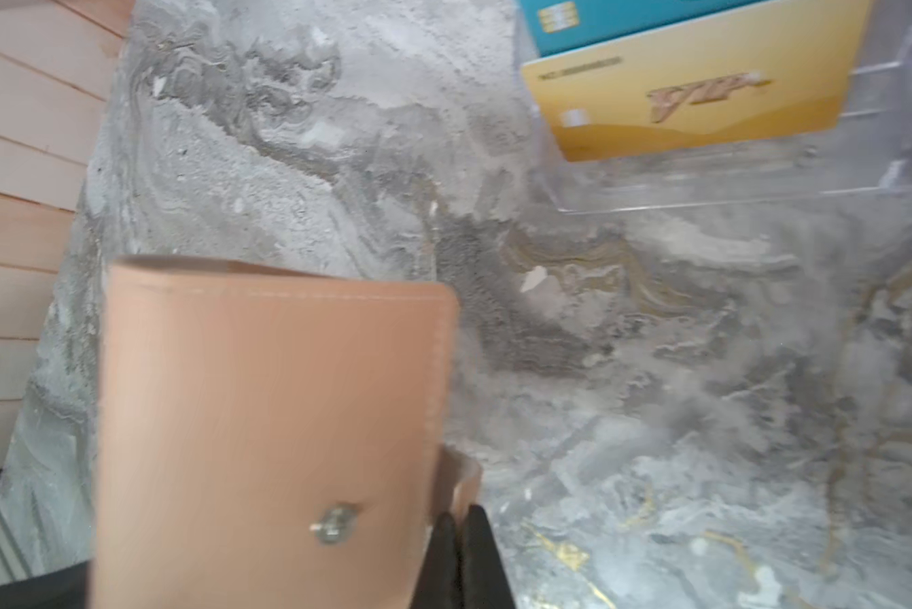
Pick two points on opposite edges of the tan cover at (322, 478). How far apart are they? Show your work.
Actual size ≈ 7.5 cm
Edge pixels: (97, 468), (477, 486)
Size in the image = √((477 - 97)² + (486 - 468)²) = 380 px
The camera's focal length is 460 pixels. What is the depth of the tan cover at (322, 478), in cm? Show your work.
Depth = focal length · actual size / size in the image = 460 · 7.5 / 380 = 9.1 cm
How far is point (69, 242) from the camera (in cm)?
44.2
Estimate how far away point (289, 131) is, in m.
0.29
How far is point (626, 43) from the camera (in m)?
0.13
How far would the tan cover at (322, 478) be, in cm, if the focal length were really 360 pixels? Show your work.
Depth = focal length · actual size / size in the image = 360 · 7.5 / 380 = 7.1 cm
